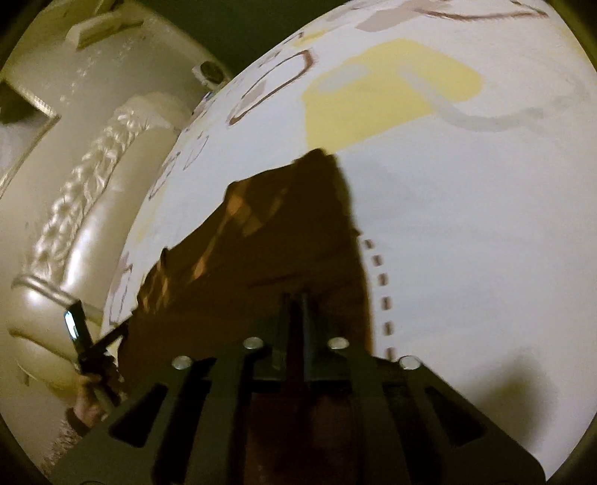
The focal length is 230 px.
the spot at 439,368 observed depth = 7 cm
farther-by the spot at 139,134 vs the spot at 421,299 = 102 cm
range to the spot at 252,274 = 16 cm
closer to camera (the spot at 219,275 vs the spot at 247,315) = The spot at 247,315
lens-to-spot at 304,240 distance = 14 cm
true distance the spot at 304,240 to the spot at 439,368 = 10 cm
